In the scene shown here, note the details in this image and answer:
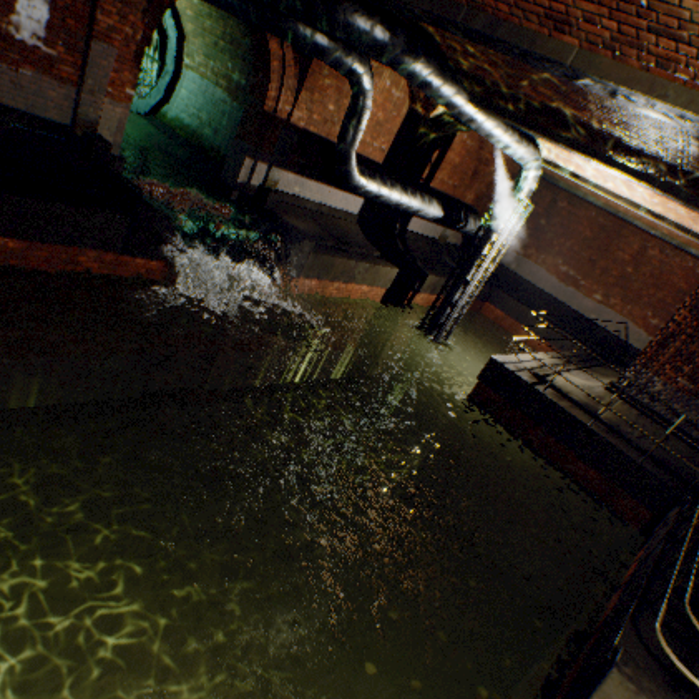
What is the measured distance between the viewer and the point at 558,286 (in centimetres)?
2445

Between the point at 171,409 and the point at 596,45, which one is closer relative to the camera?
the point at 596,45

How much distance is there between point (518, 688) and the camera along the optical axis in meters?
8.76

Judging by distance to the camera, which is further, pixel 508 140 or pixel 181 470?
pixel 508 140

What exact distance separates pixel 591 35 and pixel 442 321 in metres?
12.1

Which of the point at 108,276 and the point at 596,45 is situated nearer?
the point at 596,45

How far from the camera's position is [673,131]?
7.52 meters

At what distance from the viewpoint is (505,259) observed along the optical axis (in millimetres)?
25856

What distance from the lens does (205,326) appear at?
1291cm

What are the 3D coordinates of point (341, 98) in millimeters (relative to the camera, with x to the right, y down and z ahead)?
(-282, -6413, 14823)

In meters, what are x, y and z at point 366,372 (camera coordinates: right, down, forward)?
(0.56, 0.99, 19.97)

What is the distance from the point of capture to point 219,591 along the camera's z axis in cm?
988

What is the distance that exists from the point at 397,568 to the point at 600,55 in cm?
1103

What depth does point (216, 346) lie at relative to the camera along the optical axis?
13559mm

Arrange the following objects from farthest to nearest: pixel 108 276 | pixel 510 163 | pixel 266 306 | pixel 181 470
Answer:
1. pixel 510 163
2. pixel 266 306
3. pixel 181 470
4. pixel 108 276

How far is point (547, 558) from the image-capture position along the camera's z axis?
12577 millimetres

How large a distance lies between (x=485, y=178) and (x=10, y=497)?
1906 centimetres

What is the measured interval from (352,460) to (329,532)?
3345 mm

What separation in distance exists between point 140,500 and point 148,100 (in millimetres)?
12315

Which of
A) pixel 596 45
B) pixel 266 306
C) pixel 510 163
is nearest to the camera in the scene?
pixel 596 45

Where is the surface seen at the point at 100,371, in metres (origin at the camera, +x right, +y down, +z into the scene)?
(-5.37, 0.52, 11.14)

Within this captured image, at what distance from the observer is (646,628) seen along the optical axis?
19.6 feet

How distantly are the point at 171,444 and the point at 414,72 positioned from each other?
9.11 metres
